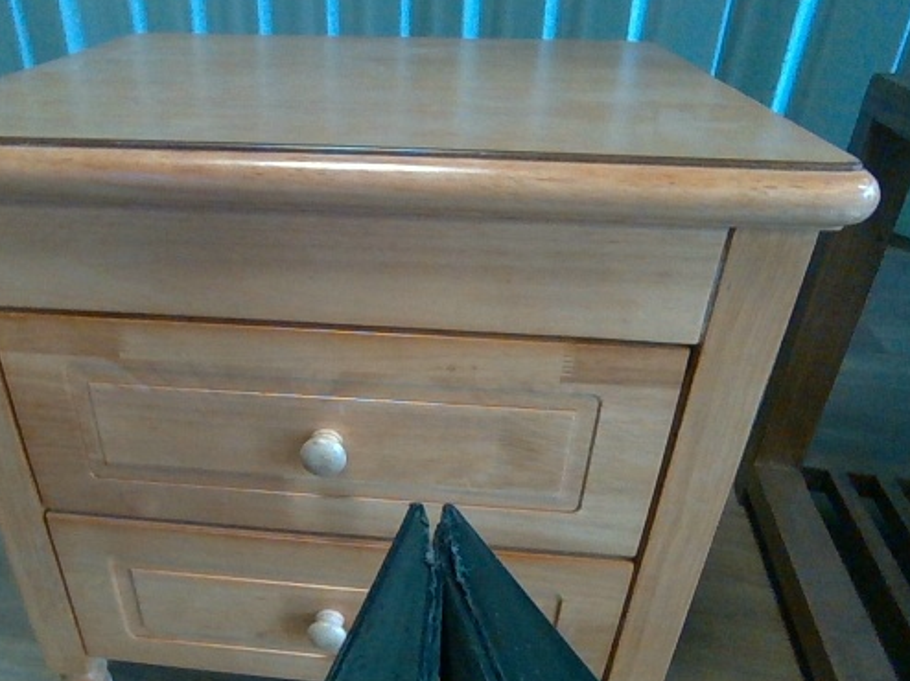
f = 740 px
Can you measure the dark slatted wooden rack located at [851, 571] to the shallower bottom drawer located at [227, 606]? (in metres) Approximately 0.62 m
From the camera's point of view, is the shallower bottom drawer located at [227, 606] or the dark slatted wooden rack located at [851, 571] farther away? The dark slatted wooden rack
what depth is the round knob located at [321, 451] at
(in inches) Approximately 16 in
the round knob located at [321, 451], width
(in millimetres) Approximately 25 mm
